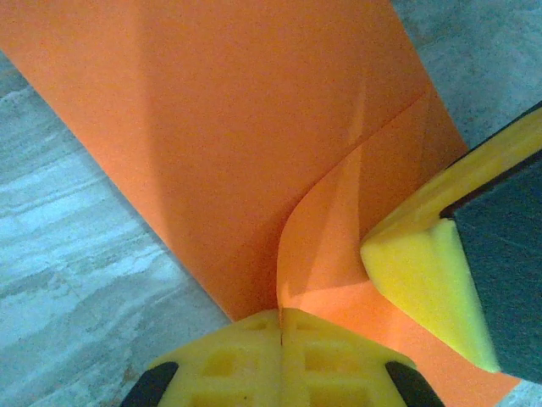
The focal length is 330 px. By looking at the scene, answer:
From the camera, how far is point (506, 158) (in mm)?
68

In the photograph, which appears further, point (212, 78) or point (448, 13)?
point (448, 13)

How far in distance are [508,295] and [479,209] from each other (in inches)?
0.70

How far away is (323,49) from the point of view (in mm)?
95

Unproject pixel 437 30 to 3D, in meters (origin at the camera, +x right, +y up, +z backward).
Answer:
(0.053, 0.057, -0.107)

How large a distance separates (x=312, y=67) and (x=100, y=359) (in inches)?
3.71

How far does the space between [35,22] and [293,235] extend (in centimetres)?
7.8

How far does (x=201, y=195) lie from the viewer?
3.38 inches

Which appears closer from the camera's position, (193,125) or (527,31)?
(193,125)

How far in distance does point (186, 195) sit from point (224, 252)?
18 mm

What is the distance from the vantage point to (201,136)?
3.35 inches

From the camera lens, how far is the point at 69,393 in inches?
3.09

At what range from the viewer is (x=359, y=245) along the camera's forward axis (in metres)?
0.100

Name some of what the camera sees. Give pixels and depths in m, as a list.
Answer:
- sheet (255, 128): 0.089 m

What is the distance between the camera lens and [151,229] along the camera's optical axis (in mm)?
82

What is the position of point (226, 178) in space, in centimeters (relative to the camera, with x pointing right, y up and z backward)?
(-1.3, 0.7, -8.8)

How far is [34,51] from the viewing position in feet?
0.238

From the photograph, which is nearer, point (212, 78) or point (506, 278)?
point (506, 278)
